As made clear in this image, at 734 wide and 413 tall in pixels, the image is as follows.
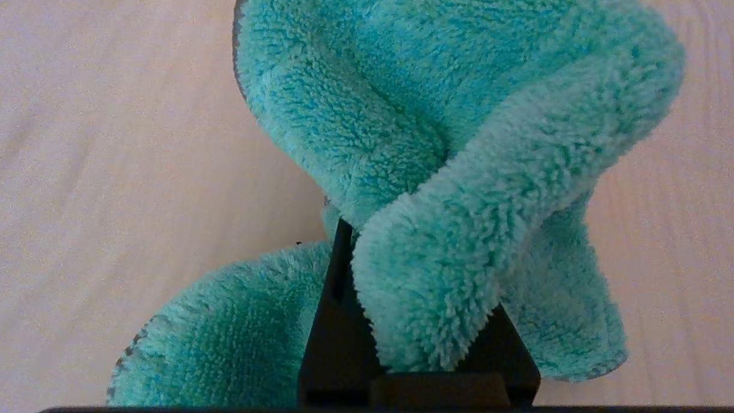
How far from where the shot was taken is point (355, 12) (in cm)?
9.6

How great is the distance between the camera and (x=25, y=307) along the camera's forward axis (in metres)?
0.126

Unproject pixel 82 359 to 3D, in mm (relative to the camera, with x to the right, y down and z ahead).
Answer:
(-92, 50, 123)

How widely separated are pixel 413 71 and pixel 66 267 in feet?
0.431

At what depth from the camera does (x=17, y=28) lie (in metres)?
0.139

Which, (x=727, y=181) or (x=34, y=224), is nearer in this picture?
(x=34, y=224)

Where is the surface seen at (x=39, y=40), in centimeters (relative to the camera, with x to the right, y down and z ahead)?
(-11.9, -6.1, 13.9)

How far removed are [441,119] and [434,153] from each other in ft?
0.034

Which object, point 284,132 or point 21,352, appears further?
point 21,352

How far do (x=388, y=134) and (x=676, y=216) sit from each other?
159 millimetres

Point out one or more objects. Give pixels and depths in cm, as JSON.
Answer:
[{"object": "teal fluffy cloth", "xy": [400, 138], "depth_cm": 9.5}]

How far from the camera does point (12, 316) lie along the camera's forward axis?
125 millimetres

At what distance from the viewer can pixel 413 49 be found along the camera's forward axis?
9.6 cm

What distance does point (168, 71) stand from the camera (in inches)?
5.66

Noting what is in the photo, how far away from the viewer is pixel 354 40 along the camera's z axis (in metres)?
0.098

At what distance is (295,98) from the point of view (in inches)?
3.50

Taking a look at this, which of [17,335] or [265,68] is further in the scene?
[17,335]
